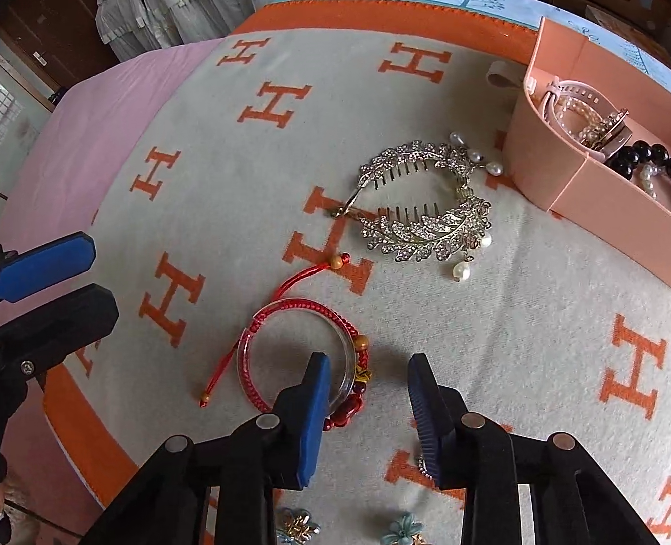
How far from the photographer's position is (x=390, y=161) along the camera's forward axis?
16.8 cm

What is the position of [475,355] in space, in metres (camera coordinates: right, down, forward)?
(0.065, 0.039, 0.130)

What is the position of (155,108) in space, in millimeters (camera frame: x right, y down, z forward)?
(-201, -180, 258)

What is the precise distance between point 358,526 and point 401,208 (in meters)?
0.172

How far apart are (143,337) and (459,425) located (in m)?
0.202

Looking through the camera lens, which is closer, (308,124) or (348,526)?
(348,526)

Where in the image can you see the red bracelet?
(303, 355)

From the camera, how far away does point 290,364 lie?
0.494 feet

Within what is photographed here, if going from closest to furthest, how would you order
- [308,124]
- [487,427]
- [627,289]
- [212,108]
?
1. [487,427]
2. [627,289]
3. [308,124]
4. [212,108]

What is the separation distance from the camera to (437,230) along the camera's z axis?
0.149 meters

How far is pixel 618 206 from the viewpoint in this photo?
0.101 meters

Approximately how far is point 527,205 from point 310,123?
14.8 centimetres

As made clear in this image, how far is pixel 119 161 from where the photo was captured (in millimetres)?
247

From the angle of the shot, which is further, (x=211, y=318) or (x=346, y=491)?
(x=211, y=318)

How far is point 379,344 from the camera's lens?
0.143 m

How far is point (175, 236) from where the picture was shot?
19.6 centimetres

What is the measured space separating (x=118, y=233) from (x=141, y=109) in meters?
0.146

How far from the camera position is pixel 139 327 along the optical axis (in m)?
0.185
